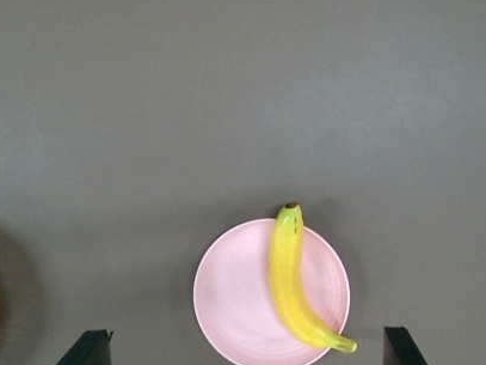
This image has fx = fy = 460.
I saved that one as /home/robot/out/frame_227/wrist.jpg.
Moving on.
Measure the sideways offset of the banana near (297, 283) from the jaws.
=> right 0.040 meters
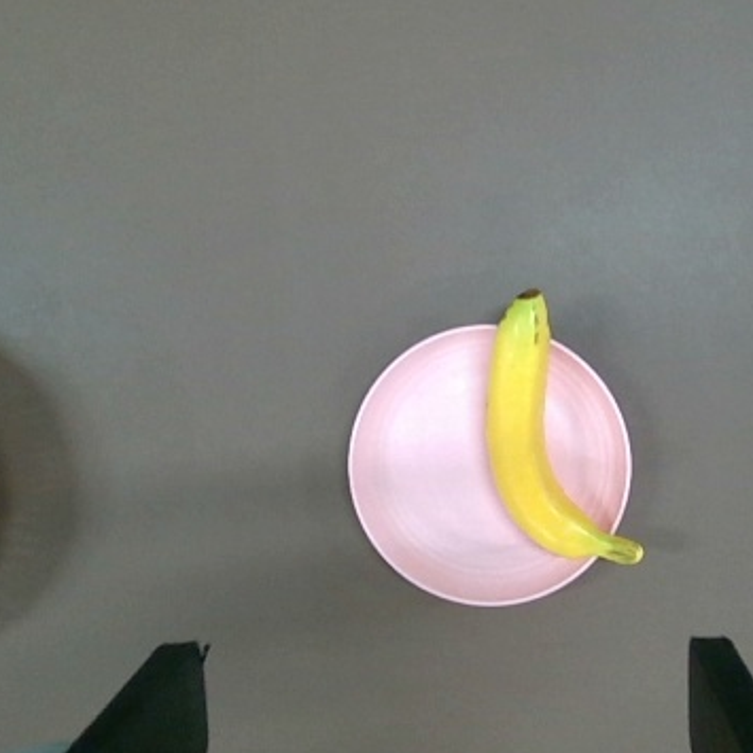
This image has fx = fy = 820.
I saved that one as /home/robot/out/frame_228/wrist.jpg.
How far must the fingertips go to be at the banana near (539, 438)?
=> 0.412 meters
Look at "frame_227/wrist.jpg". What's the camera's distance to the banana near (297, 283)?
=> 0.578 meters
